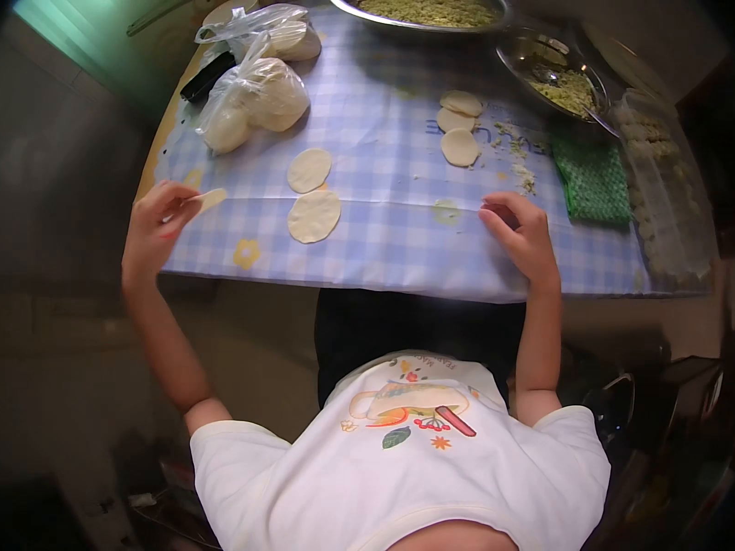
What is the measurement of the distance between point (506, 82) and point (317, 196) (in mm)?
326

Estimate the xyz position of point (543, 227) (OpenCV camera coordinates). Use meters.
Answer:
(0.173, -0.046, 0.235)

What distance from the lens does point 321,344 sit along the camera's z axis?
0.477 metres

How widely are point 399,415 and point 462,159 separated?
29.1cm

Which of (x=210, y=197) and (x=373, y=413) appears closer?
(x=210, y=197)

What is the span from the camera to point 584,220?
287 mm

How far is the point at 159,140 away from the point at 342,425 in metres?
0.514

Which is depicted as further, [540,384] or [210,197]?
[540,384]

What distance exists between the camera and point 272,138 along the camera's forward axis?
0.324 m

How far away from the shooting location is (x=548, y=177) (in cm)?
29.3

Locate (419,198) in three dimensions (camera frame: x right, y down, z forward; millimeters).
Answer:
(59, -86, 303)

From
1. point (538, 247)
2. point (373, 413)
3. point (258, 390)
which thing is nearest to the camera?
point (538, 247)

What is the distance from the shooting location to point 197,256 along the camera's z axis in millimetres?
314

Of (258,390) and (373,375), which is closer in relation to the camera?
(373,375)

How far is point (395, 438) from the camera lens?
0.689 ft

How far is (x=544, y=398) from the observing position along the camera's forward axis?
0.894 feet

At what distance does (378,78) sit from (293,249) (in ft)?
0.865

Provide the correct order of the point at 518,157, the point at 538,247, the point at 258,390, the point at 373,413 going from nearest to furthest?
the point at 538,247, the point at 373,413, the point at 518,157, the point at 258,390

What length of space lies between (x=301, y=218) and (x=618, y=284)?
43.6 cm

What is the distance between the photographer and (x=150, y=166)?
34.0cm

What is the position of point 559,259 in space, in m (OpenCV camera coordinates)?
(0.237, -0.018, 0.289)

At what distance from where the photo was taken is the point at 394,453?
0.190 m

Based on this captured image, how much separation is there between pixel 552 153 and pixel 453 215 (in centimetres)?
18.5
